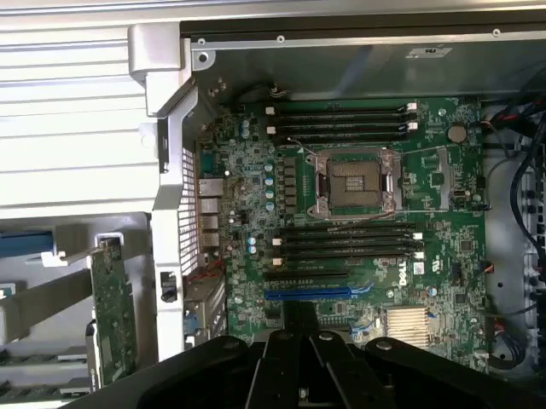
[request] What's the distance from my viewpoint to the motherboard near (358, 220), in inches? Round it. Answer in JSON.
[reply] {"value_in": 14}
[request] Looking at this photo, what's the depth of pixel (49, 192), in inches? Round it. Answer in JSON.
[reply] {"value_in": 15}
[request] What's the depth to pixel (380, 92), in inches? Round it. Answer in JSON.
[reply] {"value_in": 14}
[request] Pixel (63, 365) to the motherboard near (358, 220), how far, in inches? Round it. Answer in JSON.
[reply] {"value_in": 15}
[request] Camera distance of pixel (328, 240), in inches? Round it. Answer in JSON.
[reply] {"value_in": 14}
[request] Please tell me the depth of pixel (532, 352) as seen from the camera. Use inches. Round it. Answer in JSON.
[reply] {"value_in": 14}
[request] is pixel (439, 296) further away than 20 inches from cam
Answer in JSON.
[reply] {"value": false}
